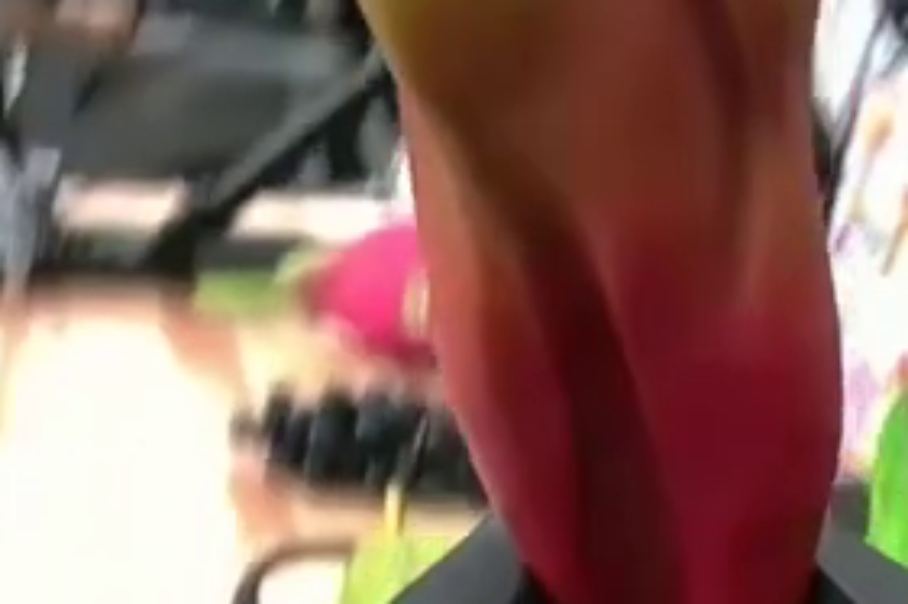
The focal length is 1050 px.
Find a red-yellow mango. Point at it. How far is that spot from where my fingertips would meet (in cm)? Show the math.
Where the fingertips would meet: at (675, 559), depth ≈ 11.0 cm
Red-yellow mango: at (622, 337), depth ≈ 7.6 cm
Forward = object depth - fingertip depth = 7.6 - 11.0 = -3.4 cm
Right of the fingertips ≈ -0.7 cm
Down from the fingertips ≈ -2.2 cm
Distance = √(forward² + right² + down²) = √((-3.4)² + (-0.7)² + (-2.2)²) = 4.1 cm
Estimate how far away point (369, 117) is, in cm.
69.3
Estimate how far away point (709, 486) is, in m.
0.081
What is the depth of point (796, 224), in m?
0.077
